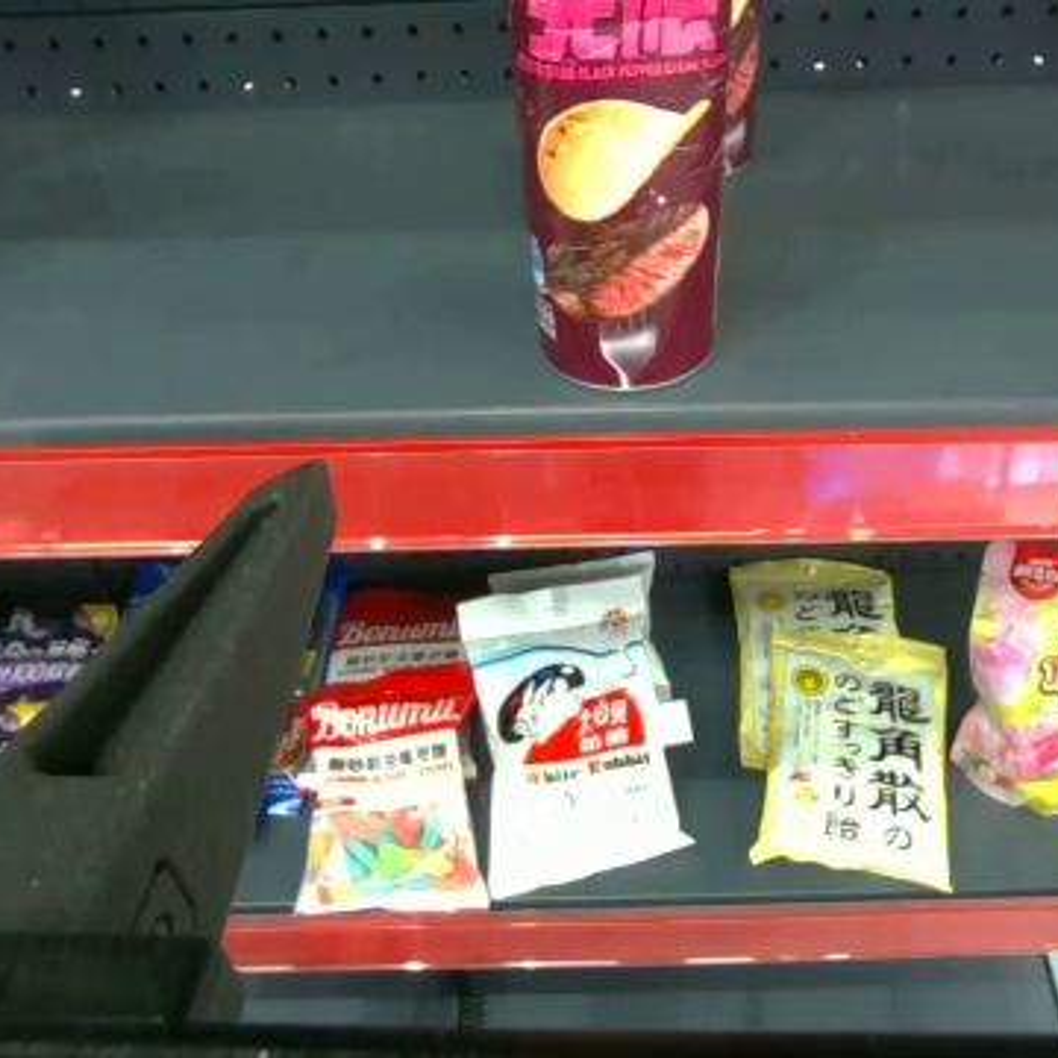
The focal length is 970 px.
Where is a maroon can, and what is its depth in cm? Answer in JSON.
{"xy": [618, 60], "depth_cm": 26.3}
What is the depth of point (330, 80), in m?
0.54
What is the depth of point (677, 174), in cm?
28.9
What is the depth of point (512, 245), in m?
0.42
